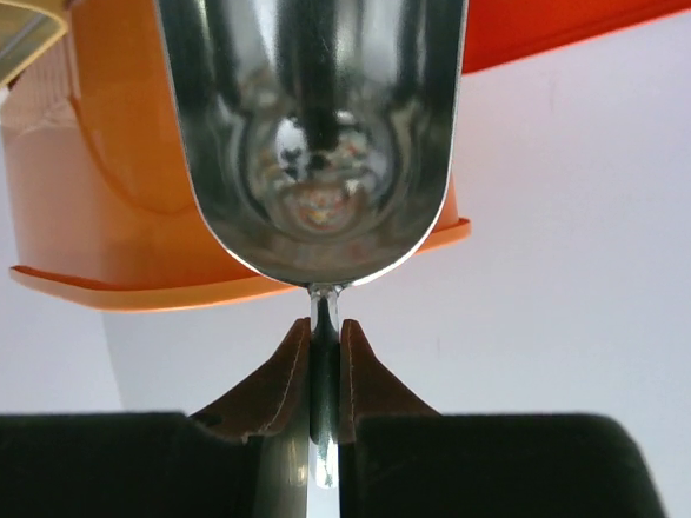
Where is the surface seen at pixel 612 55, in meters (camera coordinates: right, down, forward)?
(0.242, -0.184, 0.413)

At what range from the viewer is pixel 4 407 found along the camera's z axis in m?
0.587

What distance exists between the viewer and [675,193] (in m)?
0.412

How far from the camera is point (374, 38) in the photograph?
0.324 ft

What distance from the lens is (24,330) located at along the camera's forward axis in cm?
61.5

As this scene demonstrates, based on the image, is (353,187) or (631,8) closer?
(353,187)

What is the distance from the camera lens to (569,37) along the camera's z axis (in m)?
0.261

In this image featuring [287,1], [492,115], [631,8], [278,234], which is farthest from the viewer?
[492,115]

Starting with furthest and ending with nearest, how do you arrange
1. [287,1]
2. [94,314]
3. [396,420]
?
[94,314] → [287,1] → [396,420]

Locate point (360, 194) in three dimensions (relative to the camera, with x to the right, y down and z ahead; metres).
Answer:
(0.004, -0.016, 0.112)

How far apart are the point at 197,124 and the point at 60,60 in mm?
174

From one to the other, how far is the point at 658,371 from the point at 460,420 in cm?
51.3

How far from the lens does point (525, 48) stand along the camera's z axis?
279mm

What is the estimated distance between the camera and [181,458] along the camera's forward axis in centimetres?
3.2

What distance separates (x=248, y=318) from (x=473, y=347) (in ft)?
0.964

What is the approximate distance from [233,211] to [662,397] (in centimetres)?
49.4

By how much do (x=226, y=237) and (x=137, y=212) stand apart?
4.39 inches

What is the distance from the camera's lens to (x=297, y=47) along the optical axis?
0.323 feet

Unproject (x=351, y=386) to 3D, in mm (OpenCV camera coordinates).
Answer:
(1, 23, 85)

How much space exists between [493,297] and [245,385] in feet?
1.444

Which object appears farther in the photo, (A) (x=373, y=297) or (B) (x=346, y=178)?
(A) (x=373, y=297)

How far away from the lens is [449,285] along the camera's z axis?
50.7 cm

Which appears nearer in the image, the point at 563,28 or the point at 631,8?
the point at 631,8
